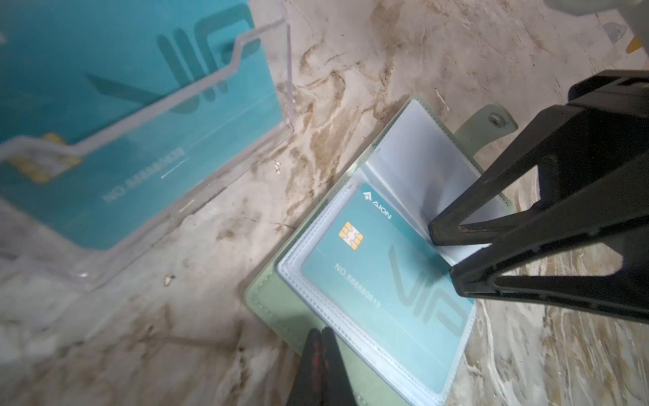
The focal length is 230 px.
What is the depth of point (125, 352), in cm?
7.8
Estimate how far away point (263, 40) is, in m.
0.086
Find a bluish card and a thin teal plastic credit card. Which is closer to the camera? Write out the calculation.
Bluish card: pixel (93, 60), depth ≈ 5.8 cm
Thin teal plastic credit card: pixel (379, 271), depth ≈ 10.9 cm
Comparison: 5.8 < 10.9
Closer to the camera: bluish card
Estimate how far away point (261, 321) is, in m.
0.095
